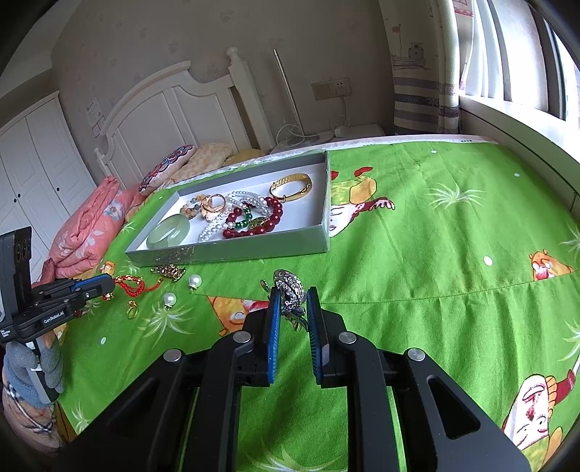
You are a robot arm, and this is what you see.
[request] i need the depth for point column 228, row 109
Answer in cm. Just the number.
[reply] 96.6
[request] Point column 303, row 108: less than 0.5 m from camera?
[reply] no
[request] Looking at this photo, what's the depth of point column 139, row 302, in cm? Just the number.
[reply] 22.3
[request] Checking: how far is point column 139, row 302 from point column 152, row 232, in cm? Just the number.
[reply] 12.3
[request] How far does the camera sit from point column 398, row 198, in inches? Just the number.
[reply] 8.7
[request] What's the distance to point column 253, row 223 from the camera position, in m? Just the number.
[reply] 0.256
